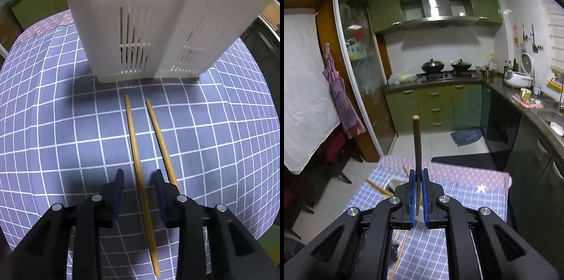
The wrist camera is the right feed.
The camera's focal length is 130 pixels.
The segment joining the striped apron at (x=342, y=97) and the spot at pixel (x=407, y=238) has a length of 1.22 m.
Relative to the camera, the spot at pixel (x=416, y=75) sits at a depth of 1.76 m.
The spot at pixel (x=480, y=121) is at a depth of 1.82 m.
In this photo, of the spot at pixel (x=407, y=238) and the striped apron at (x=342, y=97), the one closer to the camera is the spot at pixel (x=407, y=238).
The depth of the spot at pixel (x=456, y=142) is 1.80 m.
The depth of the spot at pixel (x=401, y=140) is 2.01 m.
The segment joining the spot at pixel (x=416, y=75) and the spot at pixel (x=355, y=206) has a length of 1.80 m.
